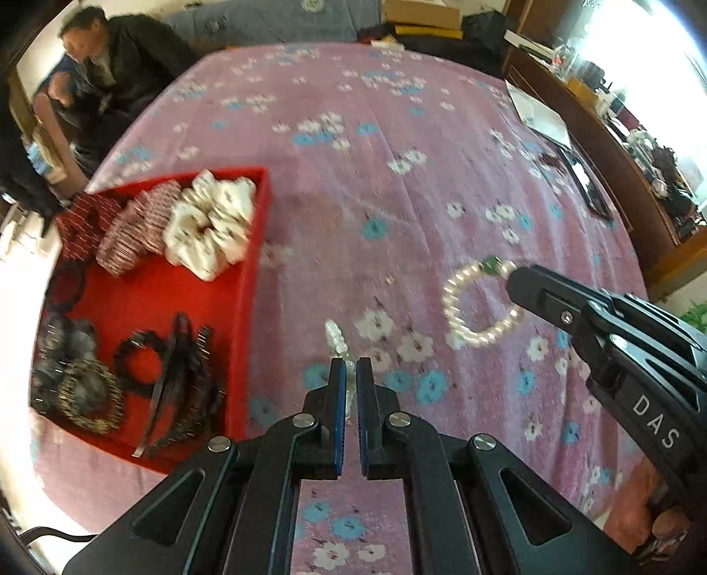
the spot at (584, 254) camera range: 0.255 m.
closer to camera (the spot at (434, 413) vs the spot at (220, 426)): The spot at (220, 426).
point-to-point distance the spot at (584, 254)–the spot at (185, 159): 0.511 m.
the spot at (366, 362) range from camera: 0.118 m.
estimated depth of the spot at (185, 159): 0.247 m.
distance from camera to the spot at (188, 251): 0.176 m.
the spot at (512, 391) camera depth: 0.187 m.
